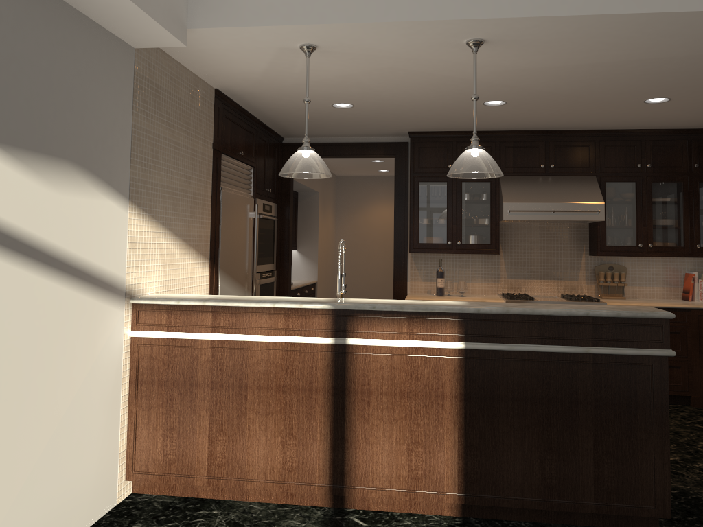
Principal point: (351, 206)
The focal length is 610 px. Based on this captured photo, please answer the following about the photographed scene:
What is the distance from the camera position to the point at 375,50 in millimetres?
3695

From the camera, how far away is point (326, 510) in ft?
10.5

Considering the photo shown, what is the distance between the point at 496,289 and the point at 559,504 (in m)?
3.41

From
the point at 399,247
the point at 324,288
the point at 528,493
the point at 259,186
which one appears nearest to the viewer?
the point at 528,493

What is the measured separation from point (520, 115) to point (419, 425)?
3227mm

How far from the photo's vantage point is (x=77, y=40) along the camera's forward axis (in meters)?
2.86

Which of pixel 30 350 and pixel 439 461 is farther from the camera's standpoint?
pixel 439 461

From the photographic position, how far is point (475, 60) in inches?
138

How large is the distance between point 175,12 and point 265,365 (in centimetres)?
195

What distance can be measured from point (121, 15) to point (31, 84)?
0.61m

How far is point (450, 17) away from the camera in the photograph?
10.4 feet

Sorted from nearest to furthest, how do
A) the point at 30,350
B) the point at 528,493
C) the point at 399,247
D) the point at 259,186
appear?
the point at 30,350 → the point at 528,493 → the point at 259,186 → the point at 399,247

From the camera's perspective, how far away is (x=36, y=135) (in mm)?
2561

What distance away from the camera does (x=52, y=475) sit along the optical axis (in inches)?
106

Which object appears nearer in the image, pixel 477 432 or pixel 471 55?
pixel 477 432

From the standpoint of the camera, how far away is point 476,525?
306cm

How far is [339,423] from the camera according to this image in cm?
320

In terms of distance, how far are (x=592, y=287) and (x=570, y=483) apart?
139 inches

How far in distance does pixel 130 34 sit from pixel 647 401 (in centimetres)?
323

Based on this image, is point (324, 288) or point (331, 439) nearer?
point (331, 439)

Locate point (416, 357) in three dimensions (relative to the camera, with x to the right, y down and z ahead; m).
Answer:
(0.34, 0.79, 3.17)

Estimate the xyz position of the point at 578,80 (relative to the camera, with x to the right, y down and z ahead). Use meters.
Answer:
(1.61, -0.89, 4.29)

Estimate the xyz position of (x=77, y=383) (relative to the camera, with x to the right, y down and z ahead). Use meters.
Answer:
(-1.30, 0.84, 2.87)
